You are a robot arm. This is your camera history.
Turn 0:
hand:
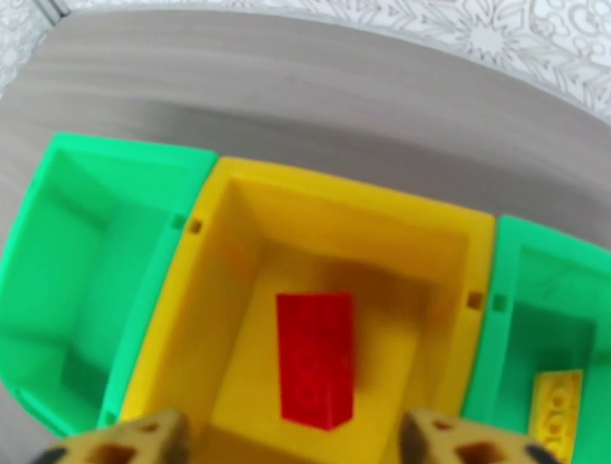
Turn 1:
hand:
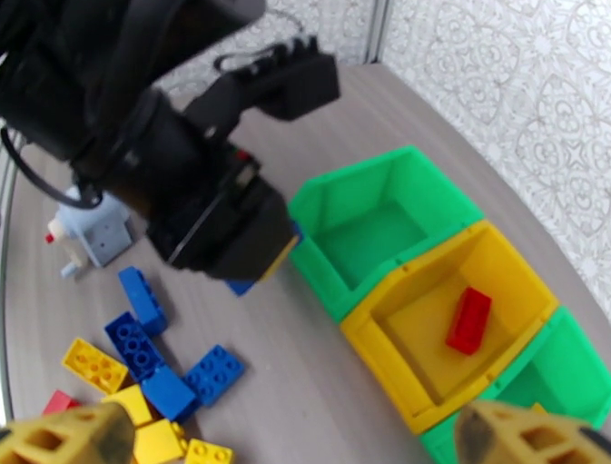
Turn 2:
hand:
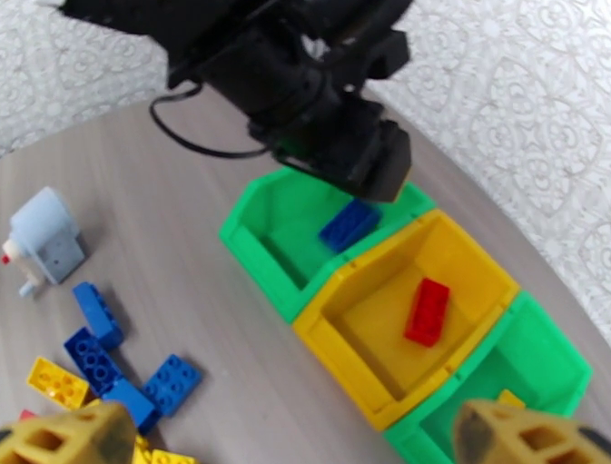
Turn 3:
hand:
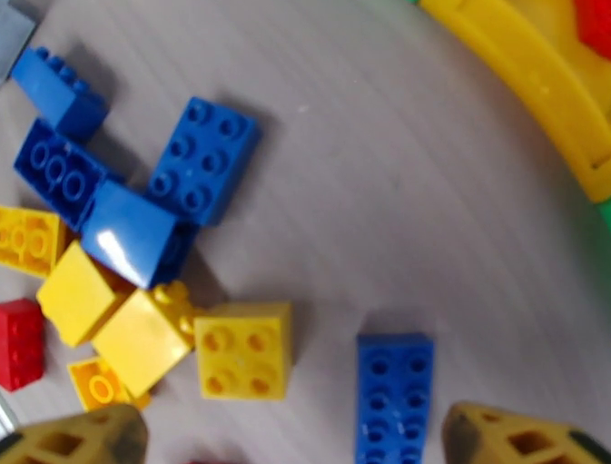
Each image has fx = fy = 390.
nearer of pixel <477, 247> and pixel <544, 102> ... Pixel <544, 102>.
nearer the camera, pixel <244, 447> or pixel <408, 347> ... Pixel <408, 347>.
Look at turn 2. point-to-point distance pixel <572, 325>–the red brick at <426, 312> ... 239mm.
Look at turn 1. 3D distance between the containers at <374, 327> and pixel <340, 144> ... 301mm.
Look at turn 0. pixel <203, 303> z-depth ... 160mm.
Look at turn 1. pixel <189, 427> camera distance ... 280mm.
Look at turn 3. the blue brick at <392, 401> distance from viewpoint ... 145mm.
